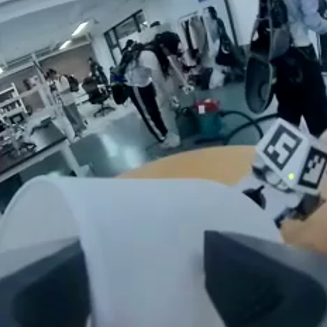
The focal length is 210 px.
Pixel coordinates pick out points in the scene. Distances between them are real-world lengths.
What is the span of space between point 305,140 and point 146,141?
8.419 feet

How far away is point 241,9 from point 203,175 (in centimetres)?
386.2

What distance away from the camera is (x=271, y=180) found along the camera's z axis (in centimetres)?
29.6

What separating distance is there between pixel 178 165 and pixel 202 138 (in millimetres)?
1460

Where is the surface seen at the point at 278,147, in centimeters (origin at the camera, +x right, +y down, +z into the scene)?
(16.0, -1.9, 28.1)

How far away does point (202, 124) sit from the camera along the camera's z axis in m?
2.062

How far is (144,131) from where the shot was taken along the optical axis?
10.075 ft

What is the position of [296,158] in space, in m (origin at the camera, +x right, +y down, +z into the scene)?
(0.168, -0.003, 0.250)

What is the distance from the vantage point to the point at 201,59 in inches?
149.30

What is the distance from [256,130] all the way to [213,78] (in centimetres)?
209.2

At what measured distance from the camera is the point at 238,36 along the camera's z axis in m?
3.472

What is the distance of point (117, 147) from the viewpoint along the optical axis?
2.904 m

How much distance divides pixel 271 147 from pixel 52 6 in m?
3.696

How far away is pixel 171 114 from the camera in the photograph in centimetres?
213.1

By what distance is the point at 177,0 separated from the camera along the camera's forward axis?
3.538 metres

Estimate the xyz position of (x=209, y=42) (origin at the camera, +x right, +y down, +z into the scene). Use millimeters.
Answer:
(842, -2073, 3311)

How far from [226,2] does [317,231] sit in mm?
4047

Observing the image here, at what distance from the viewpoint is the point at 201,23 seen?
10.598 ft
